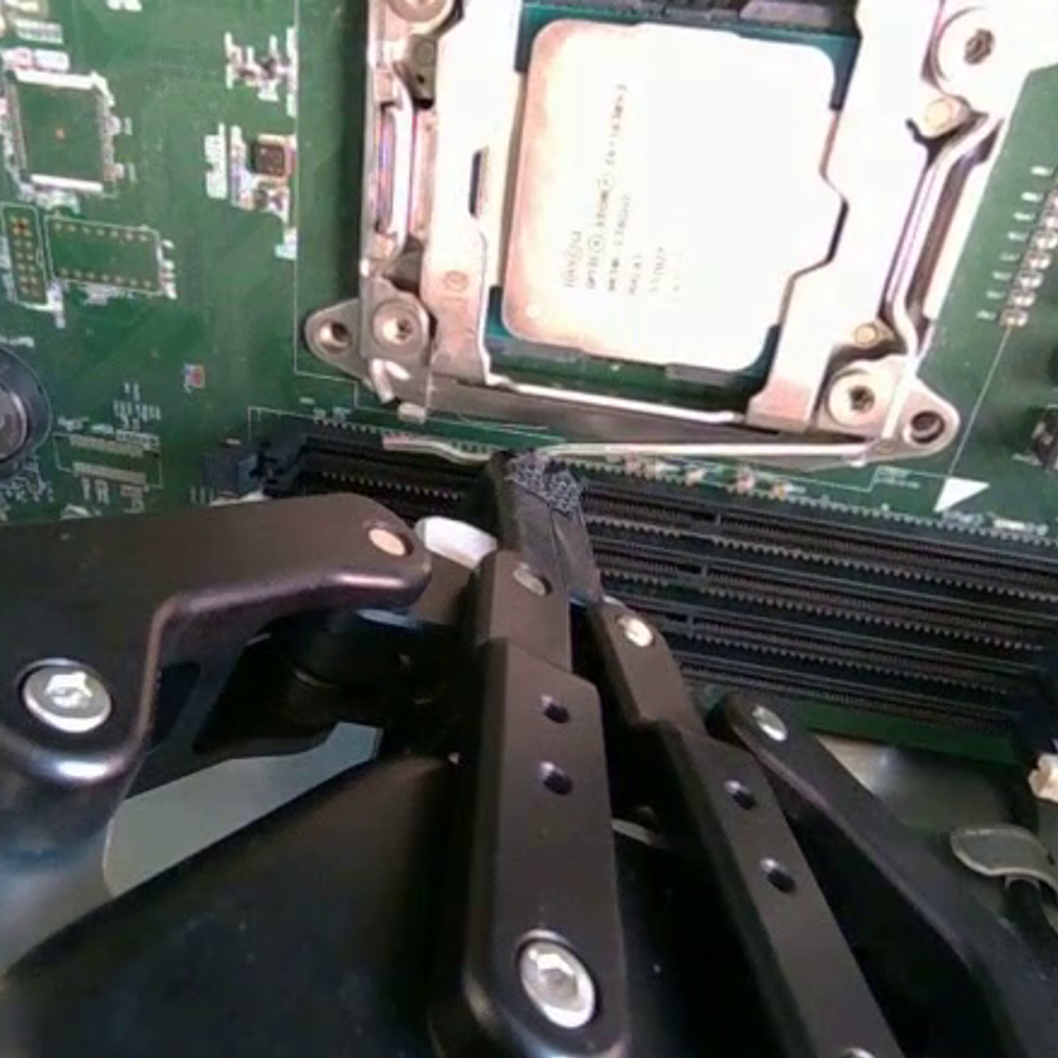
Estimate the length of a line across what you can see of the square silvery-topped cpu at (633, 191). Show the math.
Physical span ≈ 4.4 cm
Endpoints: (515, 178), (836, 214)
Span in pixels = √((836 − 515)² + (214 − 178)²) = 323 px
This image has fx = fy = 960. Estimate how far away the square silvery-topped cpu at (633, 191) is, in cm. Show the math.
Depth = focal length × physical span / span in pixels = 960 × 4.4 / 323 = 13.1 cm
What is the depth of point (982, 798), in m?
0.17
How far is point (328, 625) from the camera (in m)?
0.11
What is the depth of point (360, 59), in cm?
13.5
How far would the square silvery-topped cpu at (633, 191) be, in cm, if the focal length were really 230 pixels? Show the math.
Depth = focal length × physical span / span in pixels = 230 × 4.4 / 323 = 3.1 cm
